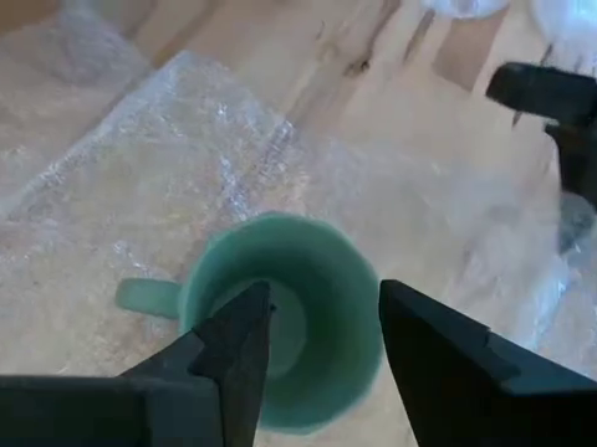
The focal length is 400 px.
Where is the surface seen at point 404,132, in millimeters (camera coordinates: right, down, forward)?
(85, -73, 328)

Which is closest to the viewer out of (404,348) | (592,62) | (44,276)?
(404,348)

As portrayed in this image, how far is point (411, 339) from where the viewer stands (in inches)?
3.28

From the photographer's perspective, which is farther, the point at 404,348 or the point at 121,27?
the point at 121,27

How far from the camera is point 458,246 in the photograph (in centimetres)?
30.7

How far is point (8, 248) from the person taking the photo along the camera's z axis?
22.7cm

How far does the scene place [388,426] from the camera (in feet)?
0.831

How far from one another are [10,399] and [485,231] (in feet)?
1.084

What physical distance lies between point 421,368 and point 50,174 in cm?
25.4

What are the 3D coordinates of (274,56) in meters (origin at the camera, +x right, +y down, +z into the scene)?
(-0.020, -0.132, 0.318)

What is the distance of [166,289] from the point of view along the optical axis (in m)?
0.243

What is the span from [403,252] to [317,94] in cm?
13.8

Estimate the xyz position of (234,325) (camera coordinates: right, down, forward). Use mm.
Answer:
(-12, 19, 75)

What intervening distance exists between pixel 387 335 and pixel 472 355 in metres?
0.034

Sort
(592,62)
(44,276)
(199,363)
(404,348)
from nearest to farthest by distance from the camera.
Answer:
1. (199,363)
2. (404,348)
3. (44,276)
4. (592,62)

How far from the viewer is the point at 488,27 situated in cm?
39.1

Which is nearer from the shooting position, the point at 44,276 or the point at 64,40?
the point at 44,276

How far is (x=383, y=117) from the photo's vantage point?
327mm

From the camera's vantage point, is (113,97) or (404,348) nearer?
(404,348)

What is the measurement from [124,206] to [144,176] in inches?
0.95

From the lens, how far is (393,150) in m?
0.320

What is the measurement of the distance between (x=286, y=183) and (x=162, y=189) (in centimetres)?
8.6

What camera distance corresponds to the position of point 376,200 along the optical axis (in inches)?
11.87
